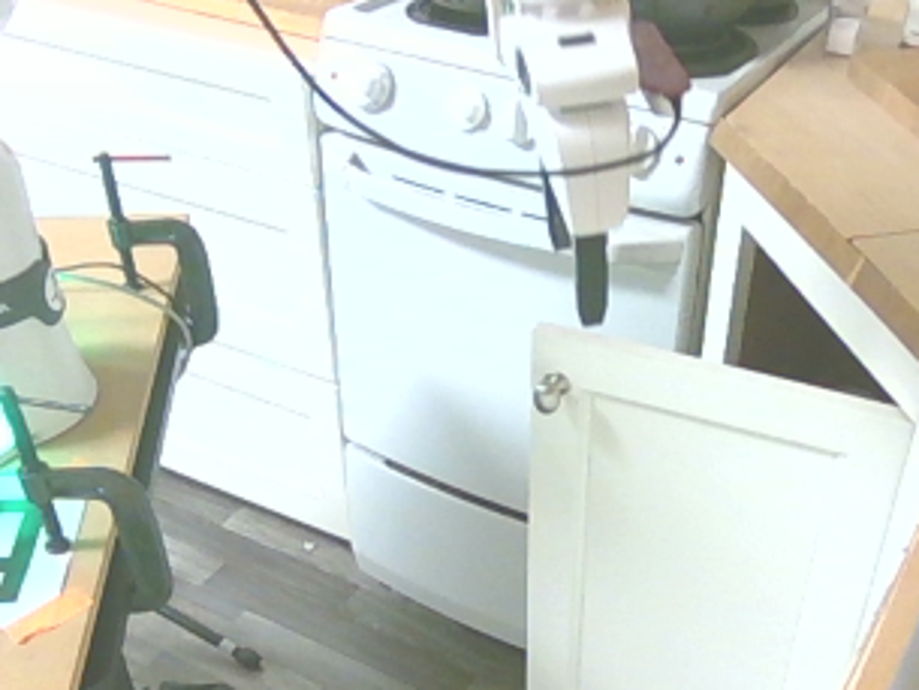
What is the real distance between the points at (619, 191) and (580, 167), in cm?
2.9
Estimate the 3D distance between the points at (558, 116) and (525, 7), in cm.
6.7
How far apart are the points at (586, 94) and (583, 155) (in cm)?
3.4
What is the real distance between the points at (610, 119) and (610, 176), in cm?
3.3
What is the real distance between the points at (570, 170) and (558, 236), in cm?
18.9
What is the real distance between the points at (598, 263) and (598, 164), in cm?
10.6
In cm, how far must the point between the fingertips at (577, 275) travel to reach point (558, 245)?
4.0
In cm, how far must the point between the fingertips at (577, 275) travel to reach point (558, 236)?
4.1
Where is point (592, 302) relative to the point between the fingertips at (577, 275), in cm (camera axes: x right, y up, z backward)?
1.0, -2.5, 4.2
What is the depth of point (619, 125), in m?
0.690
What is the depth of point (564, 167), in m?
0.695
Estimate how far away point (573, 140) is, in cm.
68.9
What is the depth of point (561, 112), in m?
0.688
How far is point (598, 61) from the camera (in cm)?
67.8
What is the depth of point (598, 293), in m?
0.815
